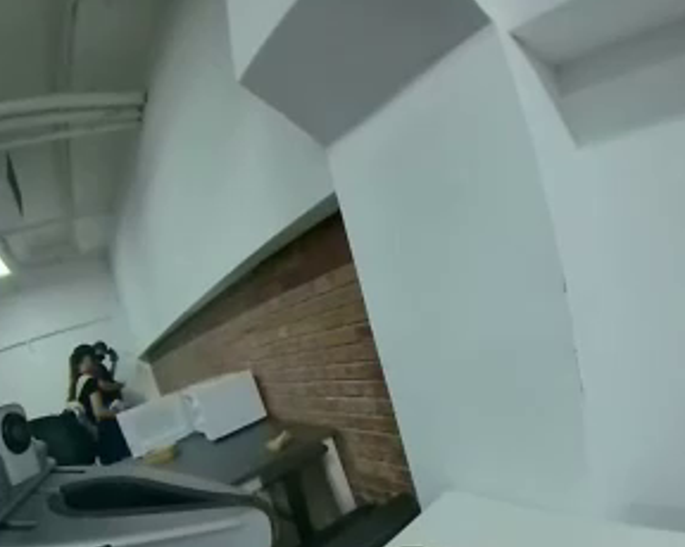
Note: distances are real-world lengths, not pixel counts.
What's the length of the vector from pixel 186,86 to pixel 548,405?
1788 mm.

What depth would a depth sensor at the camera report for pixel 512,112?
433 mm.

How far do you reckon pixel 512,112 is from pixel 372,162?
271 mm.

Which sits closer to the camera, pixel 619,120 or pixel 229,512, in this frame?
Pixel 229,512.

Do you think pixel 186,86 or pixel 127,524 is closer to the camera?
Pixel 127,524.

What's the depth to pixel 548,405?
415 mm.

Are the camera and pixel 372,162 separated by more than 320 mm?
Yes.

